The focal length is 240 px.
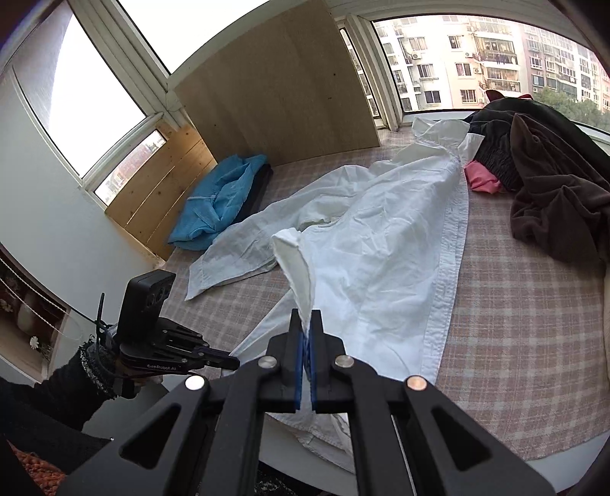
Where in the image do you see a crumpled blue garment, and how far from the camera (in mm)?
(221, 198), 531 mm

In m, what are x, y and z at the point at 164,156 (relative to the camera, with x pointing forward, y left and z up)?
(0.637, 0.479, 0.331)

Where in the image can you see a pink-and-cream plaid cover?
[514,343]

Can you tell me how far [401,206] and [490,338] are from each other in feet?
0.721

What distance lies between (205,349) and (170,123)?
80.2 cm

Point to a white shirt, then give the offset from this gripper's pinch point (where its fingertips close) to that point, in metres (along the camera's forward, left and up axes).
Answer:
[381, 244], offset (0.162, -0.096, 0.049)

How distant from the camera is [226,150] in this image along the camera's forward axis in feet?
2.246

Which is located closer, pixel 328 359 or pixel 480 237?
pixel 328 359

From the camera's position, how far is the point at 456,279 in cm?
25.7

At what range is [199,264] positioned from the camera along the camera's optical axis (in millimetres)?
503

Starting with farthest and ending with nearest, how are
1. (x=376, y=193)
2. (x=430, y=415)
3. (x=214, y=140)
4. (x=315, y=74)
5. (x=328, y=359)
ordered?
(x=214, y=140) > (x=315, y=74) > (x=376, y=193) > (x=328, y=359) > (x=430, y=415)

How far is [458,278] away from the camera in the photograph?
0.258 m

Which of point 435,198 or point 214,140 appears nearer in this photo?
point 435,198

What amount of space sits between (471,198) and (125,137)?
97.5 centimetres

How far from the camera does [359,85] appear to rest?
0.416 meters

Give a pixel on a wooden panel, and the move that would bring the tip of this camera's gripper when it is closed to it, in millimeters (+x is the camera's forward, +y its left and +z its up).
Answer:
[278,84], offset (336, 70, 457)

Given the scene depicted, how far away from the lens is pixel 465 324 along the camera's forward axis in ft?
0.729

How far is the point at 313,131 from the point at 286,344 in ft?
1.899

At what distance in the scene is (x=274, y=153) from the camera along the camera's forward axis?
2.108 feet

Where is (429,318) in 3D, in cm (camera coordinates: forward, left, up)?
(24.5, -14.7, -7.7)

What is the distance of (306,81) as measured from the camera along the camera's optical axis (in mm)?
444
